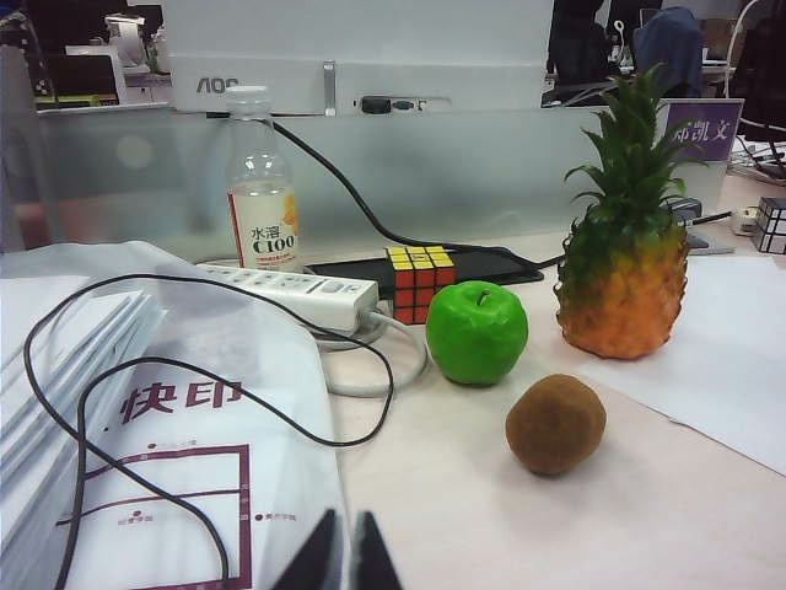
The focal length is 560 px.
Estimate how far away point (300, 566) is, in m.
0.080
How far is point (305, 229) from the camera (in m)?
0.670
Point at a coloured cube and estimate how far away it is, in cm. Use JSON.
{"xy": [420, 284], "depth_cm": 50.6}
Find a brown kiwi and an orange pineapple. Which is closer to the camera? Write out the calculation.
Brown kiwi: at (554, 423), depth: about 32.4 cm
Orange pineapple: at (622, 266), depth: about 42.3 cm
Depths: 32.4 < 42.3
Closer: brown kiwi
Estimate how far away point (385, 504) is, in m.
0.324
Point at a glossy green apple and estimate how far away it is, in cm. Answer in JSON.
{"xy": [475, 331], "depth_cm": 39.8}
